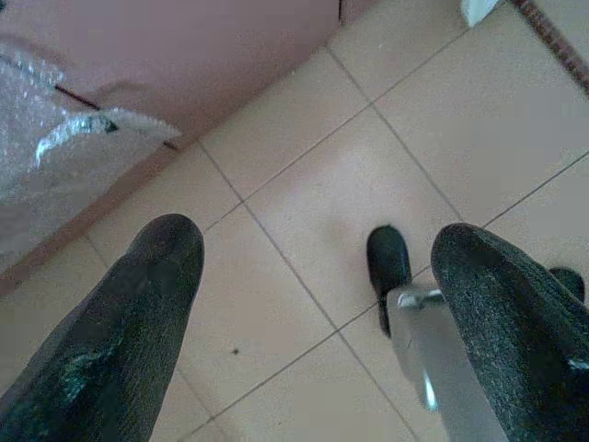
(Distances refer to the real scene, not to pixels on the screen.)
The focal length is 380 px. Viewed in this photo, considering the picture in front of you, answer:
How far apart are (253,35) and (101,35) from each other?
21.6cm

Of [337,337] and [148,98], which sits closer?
[148,98]

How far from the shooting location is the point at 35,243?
0.607 meters

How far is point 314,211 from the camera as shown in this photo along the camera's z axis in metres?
0.668

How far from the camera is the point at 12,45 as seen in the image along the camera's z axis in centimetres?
28.8

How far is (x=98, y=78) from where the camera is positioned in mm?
372

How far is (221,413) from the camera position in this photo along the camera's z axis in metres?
0.702

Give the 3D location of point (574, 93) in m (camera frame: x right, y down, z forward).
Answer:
(0.468, -0.216, 0.613)

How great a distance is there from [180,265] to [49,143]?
41.2 cm

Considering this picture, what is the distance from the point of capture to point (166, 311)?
7.4 centimetres

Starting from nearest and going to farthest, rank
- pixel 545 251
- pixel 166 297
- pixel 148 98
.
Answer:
1. pixel 166 297
2. pixel 148 98
3. pixel 545 251

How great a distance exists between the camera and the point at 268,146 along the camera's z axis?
0.673 m

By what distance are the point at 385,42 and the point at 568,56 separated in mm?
305

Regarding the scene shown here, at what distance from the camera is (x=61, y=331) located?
0.060 m

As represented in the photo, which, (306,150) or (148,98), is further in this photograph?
(306,150)

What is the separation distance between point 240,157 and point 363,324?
37.8 cm

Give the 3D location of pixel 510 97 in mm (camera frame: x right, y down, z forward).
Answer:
(366, -213, 625)

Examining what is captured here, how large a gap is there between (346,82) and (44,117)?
0.467 metres

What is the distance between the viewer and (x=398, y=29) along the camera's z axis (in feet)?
2.096

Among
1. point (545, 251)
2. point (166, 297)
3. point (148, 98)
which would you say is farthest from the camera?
point (545, 251)

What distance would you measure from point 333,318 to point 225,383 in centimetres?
24.3

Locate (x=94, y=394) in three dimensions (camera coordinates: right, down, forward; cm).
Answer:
(-3.0, 2.5, 5.4)
